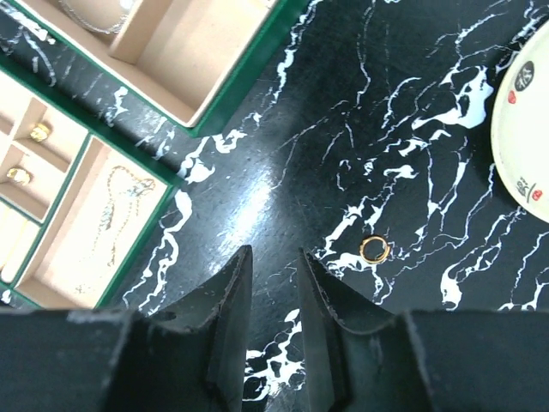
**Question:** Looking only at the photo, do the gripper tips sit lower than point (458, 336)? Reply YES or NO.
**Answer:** NO

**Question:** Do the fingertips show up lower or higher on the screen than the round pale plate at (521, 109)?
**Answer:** lower

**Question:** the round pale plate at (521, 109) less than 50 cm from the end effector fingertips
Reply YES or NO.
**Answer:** YES

